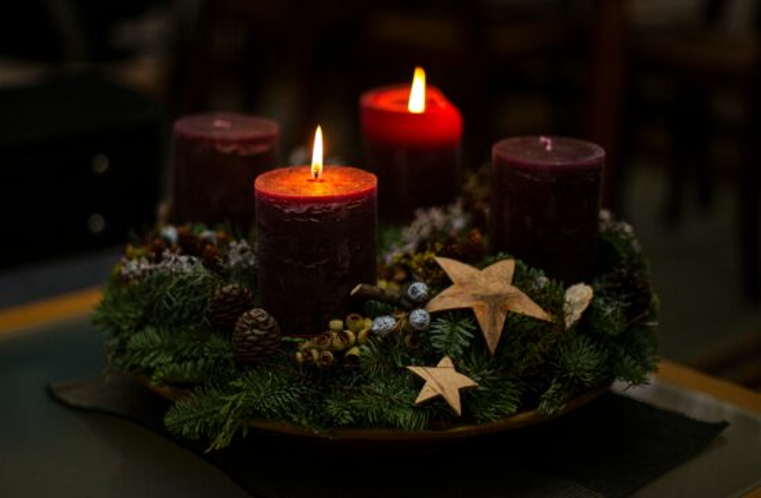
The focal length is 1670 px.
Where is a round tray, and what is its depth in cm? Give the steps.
Position in the image: (404, 435)
Edges: (139, 376), (595, 397)
Size in pixels = sqrt((595 - 139)**2 + (397 - 376)**2) = 456 px
Physical size ~ 26.8 cm
Distance from the camera = focal length * physical size / size in pixels = 1670 * 26.8 / 456 = 98.1 cm
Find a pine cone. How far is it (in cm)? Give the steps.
Position in the image: (255, 336)
Edges: (242, 363), (266, 311)
Size in pixels = sqrt((266 - 242)**2 + (363 - 311)**2) = 57 px
Physical size ~ 3.4 cm
Distance from the camera = focal length * physical size / size in pixels = 1670 * 3.4 / 57 = 99.6 cm
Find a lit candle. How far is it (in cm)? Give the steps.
Position in the image: (313, 241)
Edges: (302, 332), (318, 127)
Size in pixels = sqrt((318 - 302)**2 + (332 - 127)**2) = 206 px
Physical size ~ 12.4 cm
Distance from the camera = focal length * physical size / size in pixels = 1670 * 12.4 / 206 = 100.5 cm
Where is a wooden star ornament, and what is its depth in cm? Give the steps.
Position in the image: (484, 296)
Edges: (436, 262), (551, 320)
Size in pixels = sqrt((551 - 436)**2 + (320 - 262)**2) = 129 px
Physical size ~ 7.8 cm
Distance from the camera = focal length * physical size / size in pixels = 1670 * 7.8 / 129 = 101.0 cm
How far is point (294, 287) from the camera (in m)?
1.012
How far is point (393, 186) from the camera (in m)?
1.187
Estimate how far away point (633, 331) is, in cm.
108.1
